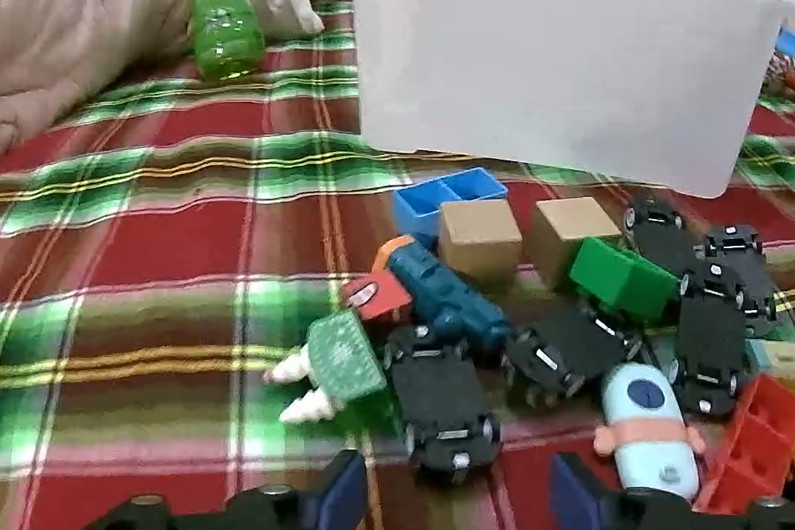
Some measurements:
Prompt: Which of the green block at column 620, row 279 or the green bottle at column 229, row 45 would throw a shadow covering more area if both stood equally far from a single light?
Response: the green bottle

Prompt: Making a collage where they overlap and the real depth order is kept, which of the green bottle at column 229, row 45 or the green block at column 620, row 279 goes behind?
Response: the green bottle

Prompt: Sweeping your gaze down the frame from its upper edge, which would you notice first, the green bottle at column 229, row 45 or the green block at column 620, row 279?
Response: the green bottle

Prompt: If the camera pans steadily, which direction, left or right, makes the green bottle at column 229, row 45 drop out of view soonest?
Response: right

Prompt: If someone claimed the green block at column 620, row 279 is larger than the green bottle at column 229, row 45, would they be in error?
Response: yes

